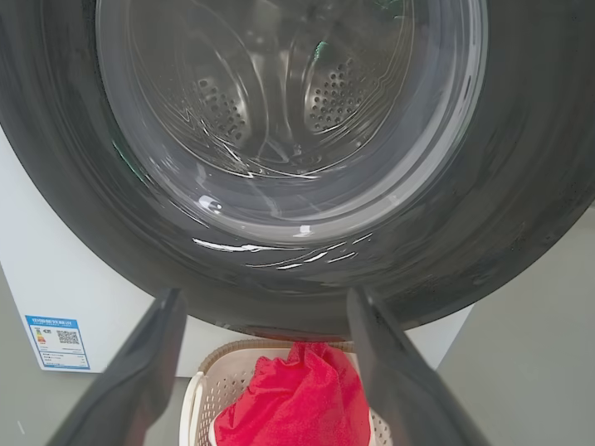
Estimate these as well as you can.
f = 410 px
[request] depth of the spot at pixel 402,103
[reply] Relative to the camera, the spot at pixel 402,103 sits at a depth of 42.2 cm.
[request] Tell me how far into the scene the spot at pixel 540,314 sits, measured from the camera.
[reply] From the lens, the spot at pixel 540,314 is about 100.1 cm away.
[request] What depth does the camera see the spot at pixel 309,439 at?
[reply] The estimated depth of the spot at pixel 309,439 from the camera is 42.4 cm.
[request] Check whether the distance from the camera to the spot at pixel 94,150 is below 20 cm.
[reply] nope
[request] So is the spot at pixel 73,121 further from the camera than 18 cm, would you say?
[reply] yep
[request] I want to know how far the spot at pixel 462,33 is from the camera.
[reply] The depth of the spot at pixel 462,33 is 38.6 cm.
